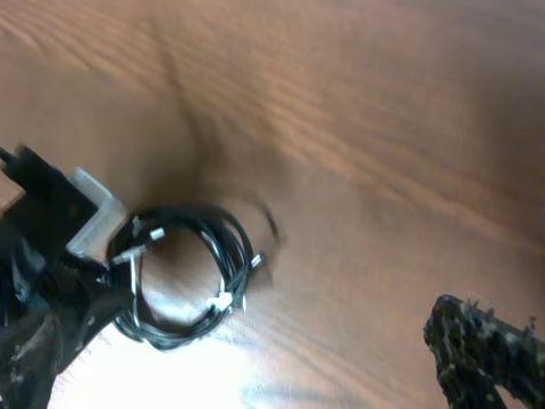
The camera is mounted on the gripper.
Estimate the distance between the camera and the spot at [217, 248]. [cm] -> 34.8 centimetres
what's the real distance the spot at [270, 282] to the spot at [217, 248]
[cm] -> 6.0 centimetres
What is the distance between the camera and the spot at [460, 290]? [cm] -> 34.7 centimetres
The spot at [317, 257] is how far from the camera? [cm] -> 35.6 centimetres
